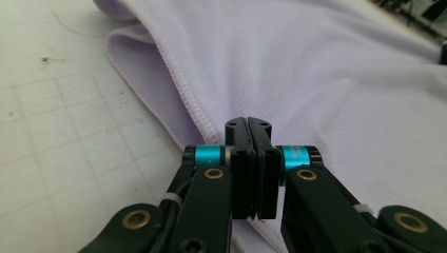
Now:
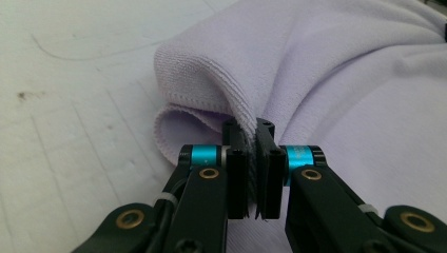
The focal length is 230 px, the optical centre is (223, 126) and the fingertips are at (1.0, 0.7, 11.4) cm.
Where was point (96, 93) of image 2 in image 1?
[110, 65]
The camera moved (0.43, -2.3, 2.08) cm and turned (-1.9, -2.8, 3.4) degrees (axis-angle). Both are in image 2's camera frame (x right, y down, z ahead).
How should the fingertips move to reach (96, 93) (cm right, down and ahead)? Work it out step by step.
Match in image 1: (110, 65)
Lens distortion: small
Corrected for the turn = (110, 65) rotated by (1.9, 2.8, -3.4) degrees = (119, 65)
Shift in y = 65 − 93 = -28 px
Pixels from centre = 65 − 126 = -61 px
Depth = (focal length × move down − pixels from centre × move ahead) ÷ shift = (230 × (-2.3) − (-61) × 2.08) ÷ (-28) = (-529 − (-126.88)) ÷ (-28) = -402.12 ÷ (-28) = 14.4 cm
Right of the camera = (x − centre x) × depth ÷ focal length = (96 − 223) × 14.4 ÷ 230 = -8.0 cm
Down from the camera = (y − centre y) × depth ÷ focal length = (93 − 126) × 14.4 ÷ 230 = -2.1 cm
Offset = (right, down, depth) − fingertips = (-8.0, -2.1, 14.4) − (1.0, 0.7, 11.4) = (-9.0, -2.8, 3.0) cm
If I closed now, would that point be between the fingertips? no
